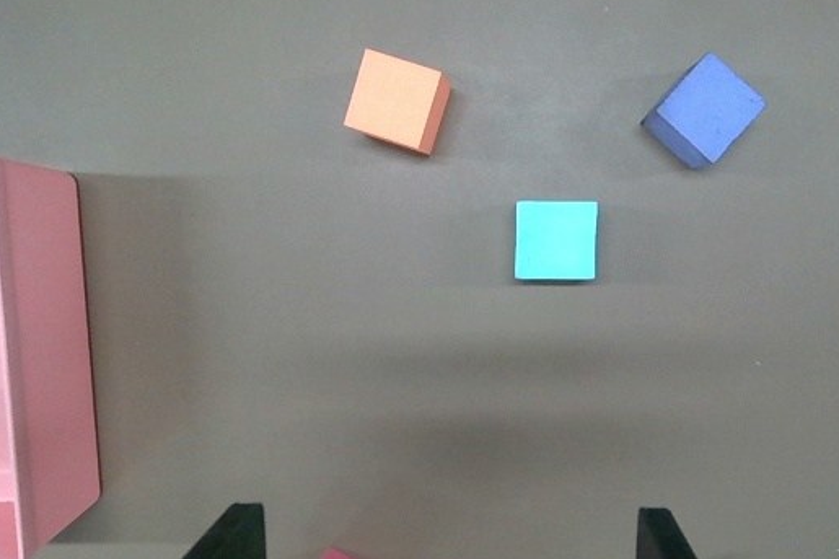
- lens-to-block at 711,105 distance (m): 0.463
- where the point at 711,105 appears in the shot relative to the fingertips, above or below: above
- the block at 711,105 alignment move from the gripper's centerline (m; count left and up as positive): -0.170, 0.166
